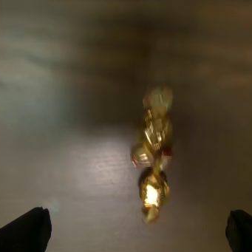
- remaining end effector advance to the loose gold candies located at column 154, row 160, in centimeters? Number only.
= 7.3
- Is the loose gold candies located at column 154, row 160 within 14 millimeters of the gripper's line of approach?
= No
